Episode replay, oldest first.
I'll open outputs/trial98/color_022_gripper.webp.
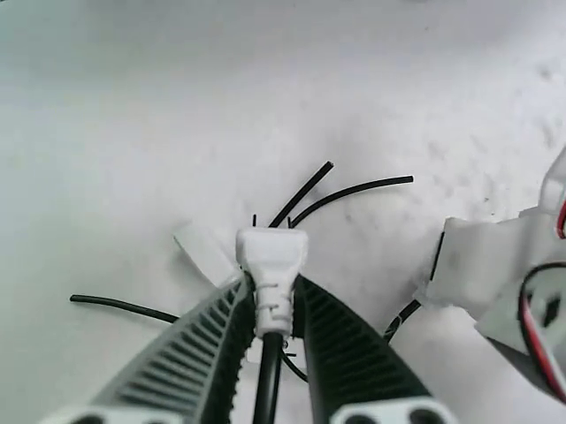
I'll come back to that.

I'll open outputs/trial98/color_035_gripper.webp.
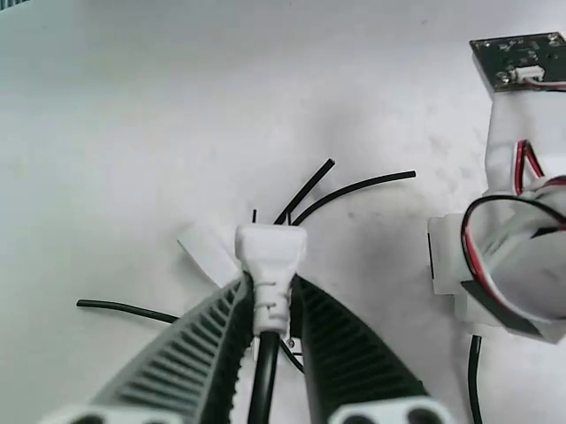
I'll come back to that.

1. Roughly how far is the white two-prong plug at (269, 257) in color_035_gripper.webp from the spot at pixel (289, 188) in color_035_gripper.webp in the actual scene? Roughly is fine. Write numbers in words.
one hundred seventy-four millimetres
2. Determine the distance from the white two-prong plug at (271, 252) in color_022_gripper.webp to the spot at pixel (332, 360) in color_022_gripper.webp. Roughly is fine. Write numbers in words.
forty-four millimetres
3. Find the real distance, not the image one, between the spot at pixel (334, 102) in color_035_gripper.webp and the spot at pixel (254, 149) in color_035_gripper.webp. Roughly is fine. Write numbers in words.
seventy-two millimetres
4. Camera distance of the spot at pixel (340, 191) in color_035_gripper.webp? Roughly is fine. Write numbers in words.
two hundred ninety-one millimetres
